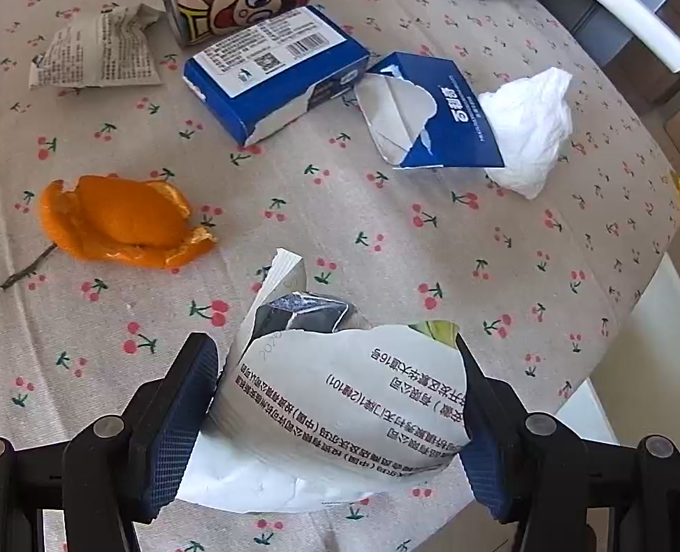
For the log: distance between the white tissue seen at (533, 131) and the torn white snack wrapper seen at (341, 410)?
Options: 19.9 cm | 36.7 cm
19.9 cm
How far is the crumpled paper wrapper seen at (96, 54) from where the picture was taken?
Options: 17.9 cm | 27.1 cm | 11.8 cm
17.9 cm
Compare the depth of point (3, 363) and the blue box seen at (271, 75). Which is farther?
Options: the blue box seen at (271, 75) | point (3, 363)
the blue box seen at (271, 75)
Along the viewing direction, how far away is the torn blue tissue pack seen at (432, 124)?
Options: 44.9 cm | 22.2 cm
22.2 cm
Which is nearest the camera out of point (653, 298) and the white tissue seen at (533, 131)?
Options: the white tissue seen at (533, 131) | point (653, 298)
the white tissue seen at (533, 131)
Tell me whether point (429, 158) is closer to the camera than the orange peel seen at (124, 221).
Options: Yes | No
No
